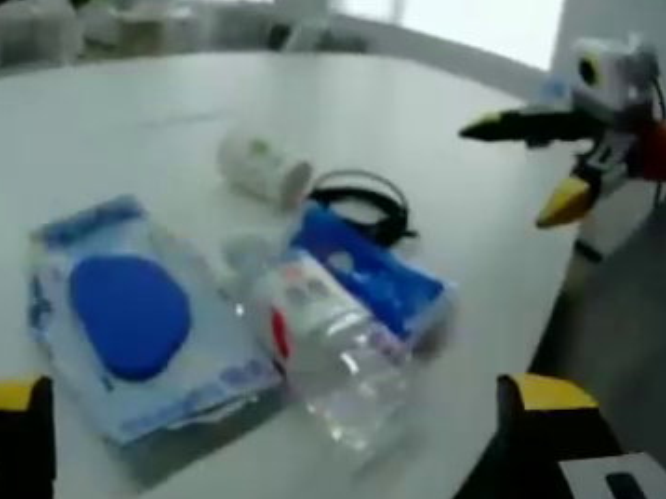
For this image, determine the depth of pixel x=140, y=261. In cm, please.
26.2 cm
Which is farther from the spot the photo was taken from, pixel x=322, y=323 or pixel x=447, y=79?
pixel x=447, y=79
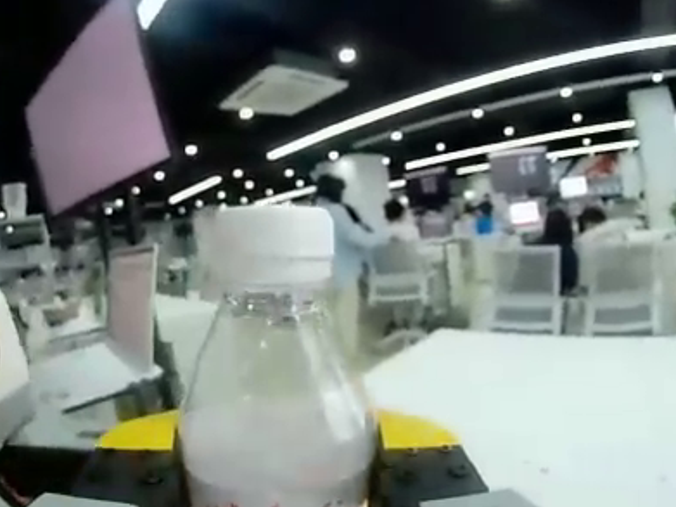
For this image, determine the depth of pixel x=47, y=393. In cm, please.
49.2 cm
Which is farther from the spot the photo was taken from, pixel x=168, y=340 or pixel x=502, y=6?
pixel x=502, y=6
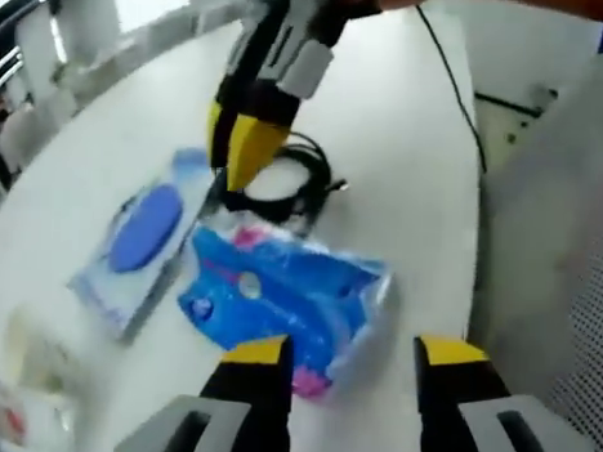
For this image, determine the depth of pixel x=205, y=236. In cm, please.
17.6 cm
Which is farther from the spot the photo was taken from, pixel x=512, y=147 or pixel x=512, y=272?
pixel x=512, y=147
